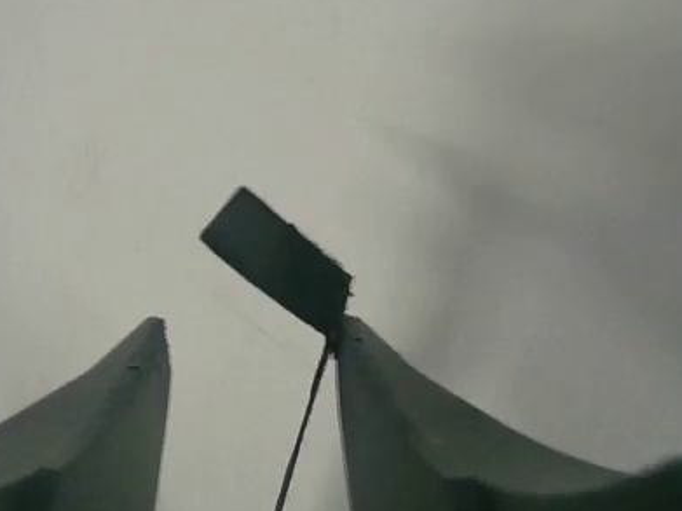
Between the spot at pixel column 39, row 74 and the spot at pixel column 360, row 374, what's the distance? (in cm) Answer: 38.5 centimeters
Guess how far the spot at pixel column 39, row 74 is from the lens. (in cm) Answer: 41.7 centimeters
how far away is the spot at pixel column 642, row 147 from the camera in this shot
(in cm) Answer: 16.1 centimeters
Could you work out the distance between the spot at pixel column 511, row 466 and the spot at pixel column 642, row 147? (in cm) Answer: 11.2 centimeters
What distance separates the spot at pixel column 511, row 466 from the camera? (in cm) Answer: 7.3 centimeters
